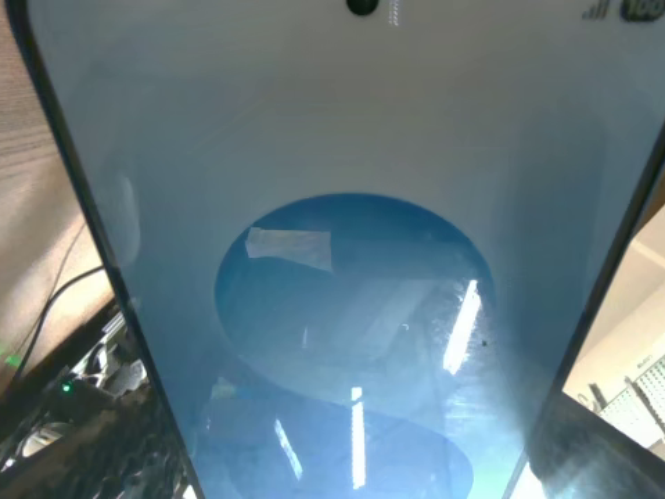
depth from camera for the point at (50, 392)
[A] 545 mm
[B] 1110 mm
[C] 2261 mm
[A]
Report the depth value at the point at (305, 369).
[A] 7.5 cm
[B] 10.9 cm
[A]
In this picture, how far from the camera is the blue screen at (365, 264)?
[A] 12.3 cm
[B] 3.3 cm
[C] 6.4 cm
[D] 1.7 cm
[C]
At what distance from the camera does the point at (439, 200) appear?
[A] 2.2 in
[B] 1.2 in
[A]
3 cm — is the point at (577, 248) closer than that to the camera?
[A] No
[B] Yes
[A]
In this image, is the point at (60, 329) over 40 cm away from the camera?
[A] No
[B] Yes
[B]
